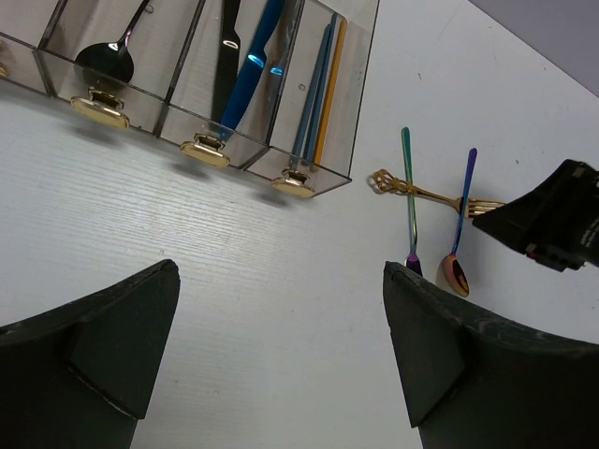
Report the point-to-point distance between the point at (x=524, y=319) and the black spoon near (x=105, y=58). About 22.5 inches.
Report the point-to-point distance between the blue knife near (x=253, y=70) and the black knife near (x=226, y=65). About 1.0 inches.
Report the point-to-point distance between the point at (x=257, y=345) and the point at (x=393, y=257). About 7.1 inches.
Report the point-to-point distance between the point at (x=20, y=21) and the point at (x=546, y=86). About 28.0 inches.
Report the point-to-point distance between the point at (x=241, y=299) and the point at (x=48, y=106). About 8.5 inches.
